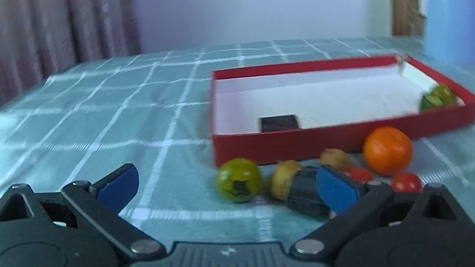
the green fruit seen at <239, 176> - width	31 mm
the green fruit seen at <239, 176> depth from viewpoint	183 mm
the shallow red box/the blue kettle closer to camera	the shallow red box
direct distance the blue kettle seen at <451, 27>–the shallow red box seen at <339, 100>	373 mm
